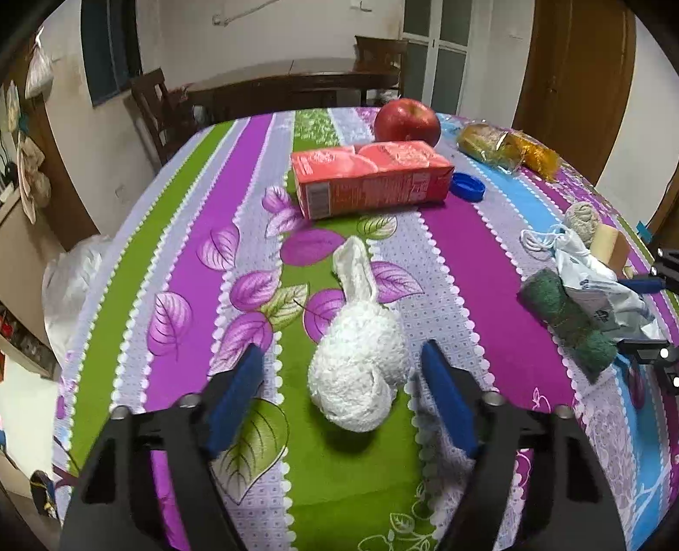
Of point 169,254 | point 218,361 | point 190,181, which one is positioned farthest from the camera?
point 190,181

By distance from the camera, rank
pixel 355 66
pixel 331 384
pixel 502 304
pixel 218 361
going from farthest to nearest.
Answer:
1. pixel 355 66
2. pixel 502 304
3. pixel 218 361
4. pixel 331 384

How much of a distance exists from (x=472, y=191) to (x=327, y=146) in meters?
0.188

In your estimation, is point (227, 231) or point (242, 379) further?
point (227, 231)

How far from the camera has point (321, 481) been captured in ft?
0.302

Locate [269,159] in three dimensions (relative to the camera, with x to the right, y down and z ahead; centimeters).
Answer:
(-8.4, -14.1, 29.0)

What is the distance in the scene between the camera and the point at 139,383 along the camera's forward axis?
0.116 m

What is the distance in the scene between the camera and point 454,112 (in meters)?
2.076

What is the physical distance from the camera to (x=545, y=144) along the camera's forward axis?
1.449m

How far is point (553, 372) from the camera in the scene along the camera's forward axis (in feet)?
0.391

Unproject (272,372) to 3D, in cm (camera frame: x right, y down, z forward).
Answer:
(-3.5, 5.0, 12.8)

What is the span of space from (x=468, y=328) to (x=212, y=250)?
0.188 m

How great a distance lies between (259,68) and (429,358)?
1679mm

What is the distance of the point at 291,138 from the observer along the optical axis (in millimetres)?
336

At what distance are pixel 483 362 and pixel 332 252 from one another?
122 mm

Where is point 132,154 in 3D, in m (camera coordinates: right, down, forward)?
(-1.339, -0.791, 1.185)

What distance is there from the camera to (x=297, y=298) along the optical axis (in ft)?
0.520

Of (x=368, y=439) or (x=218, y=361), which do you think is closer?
(x=368, y=439)

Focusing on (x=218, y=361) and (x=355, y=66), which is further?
(x=355, y=66)

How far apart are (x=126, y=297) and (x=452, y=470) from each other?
0.242 m

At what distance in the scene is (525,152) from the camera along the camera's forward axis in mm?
300

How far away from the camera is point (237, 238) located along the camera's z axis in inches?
7.69

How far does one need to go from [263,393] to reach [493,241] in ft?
0.669
